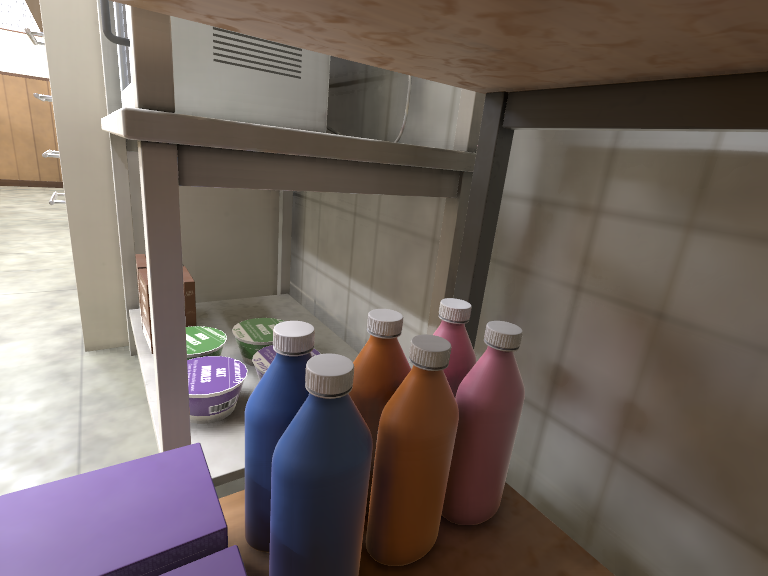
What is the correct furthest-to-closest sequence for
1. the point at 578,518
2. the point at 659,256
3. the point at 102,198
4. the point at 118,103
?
the point at 102,198 → the point at 118,103 → the point at 578,518 → the point at 659,256

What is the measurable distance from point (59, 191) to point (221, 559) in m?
4.64

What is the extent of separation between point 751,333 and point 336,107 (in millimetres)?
948

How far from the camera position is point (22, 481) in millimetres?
720

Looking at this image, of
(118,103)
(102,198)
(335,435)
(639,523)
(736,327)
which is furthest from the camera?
(102,198)

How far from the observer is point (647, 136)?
47.0cm

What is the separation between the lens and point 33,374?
102.6cm

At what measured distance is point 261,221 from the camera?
1315mm

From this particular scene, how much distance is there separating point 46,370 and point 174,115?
1.00m

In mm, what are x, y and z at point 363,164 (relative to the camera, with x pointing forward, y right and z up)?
(542, -27, 162)

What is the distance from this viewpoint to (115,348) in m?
1.19

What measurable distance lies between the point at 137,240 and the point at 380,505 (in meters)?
1.06

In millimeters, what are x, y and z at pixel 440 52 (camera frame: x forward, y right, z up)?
(362, 49, 206)

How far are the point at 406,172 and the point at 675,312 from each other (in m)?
0.37

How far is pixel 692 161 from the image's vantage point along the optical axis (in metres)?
0.44

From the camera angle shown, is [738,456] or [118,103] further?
[118,103]

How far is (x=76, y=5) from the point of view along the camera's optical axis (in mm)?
931

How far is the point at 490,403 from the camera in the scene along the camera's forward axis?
43.3cm

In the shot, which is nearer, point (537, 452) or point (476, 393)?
point (476, 393)

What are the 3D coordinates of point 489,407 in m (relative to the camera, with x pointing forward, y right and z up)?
(0.433, 0.111, -0.125)

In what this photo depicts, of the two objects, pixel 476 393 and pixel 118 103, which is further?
pixel 118 103

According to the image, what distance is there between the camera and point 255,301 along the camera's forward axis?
1266 millimetres

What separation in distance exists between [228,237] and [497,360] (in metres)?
1.05
